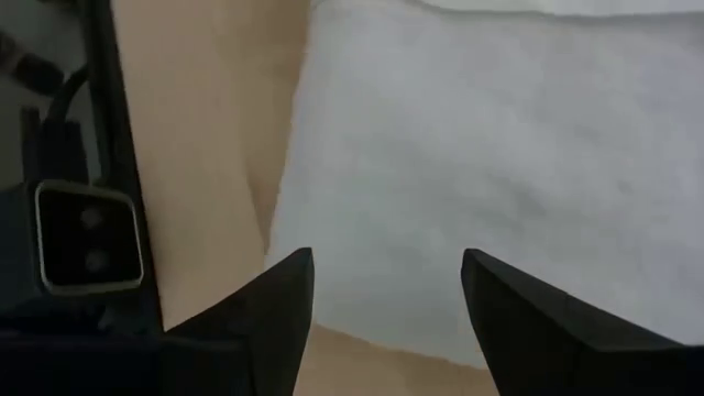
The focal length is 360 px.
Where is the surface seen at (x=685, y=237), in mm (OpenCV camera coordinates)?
(130, 15, 139)

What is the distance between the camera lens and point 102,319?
0.160 metres

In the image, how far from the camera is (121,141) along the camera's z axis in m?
0.183

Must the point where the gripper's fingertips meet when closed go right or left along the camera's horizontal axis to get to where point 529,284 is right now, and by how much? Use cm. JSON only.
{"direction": "right", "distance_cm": 2.8}

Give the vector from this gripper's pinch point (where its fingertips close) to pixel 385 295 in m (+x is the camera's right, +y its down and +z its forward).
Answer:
(0.003, 0.022, 0.044)

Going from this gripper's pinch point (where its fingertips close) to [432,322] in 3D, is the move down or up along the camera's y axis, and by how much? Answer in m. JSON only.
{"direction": "down", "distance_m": 0.033}

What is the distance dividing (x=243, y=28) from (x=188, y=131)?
0.062 m

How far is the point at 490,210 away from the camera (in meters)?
0.152

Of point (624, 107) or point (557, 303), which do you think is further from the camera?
point (624, 107)

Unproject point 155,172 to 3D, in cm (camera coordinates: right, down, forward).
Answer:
(-10.1, -1.4, 18.1)

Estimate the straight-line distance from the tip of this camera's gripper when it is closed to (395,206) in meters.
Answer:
0.053

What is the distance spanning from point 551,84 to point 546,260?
0.077 meters

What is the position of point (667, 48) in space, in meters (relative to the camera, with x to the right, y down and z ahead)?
(0.134, -0.065, 0.152)

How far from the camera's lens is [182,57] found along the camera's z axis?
7.46 inches

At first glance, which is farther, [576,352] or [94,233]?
[94,233]

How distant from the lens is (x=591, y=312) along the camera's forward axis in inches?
2.55

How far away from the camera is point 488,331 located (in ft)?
0.287

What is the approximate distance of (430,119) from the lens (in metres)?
0.163

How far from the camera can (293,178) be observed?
0.553ft

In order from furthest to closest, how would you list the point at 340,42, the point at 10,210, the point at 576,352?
1. the point at 340,42
2. the point at 10,210
3. the point at 576,352

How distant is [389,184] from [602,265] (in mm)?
92

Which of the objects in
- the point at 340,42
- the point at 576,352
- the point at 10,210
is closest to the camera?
the point at 576,352

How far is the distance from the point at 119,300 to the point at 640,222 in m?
0.226

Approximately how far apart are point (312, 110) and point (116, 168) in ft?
0.333

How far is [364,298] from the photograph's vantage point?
154 mm

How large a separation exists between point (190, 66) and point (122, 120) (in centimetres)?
4.6
